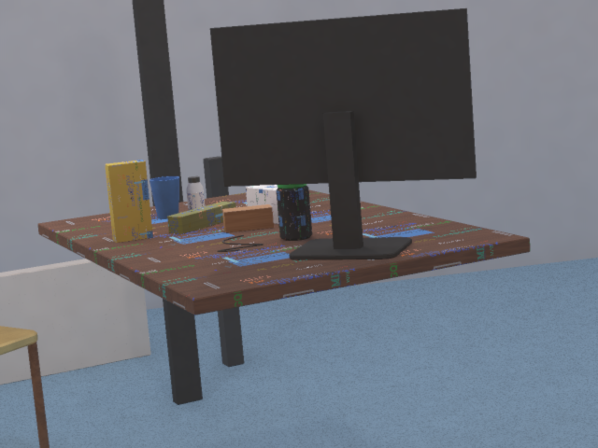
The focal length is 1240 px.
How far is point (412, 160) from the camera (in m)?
2.409
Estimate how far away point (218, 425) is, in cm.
406.6
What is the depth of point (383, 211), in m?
2.923
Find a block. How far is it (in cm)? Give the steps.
Pixel: (248, 218)
Edge pixels: (223, 221), (272, 215)
Span in pixels = sqrt((272 - 223)**2 + (221 - 215)**2) = 49 px
Physical span ~ 11.2 cm
Depth = focal length * physical span / span in pixels = 1240 * 11.2 / 49 = 283.4 cm
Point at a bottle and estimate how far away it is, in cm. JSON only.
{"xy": [194, 193], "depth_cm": 308.7}
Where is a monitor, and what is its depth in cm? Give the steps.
Pixel: (346, 111)
Edge pixels: (222, 149), (472, 129)
Span in pixels = sqrt((472 - 222)**2 + (149 - 129)**2) = 251 px
Physical span ~ 51.5 cm
Depth = focal length * physical span / span in pixels = 1240 * 51.5 / 251 = 254.4 cm
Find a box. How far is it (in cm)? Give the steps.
Pixel: (129, 201)
Edge pixels: (124, 161), (133, 240)
Span in pixels = sqrt((133 - 124)**2 + (240 - 161)**2) = 80 px
Physical span ~ 17.9 cm
Depth = focal length * physical span / span in pixels = 1240 * 17.9 / 80 = 277.4 cm
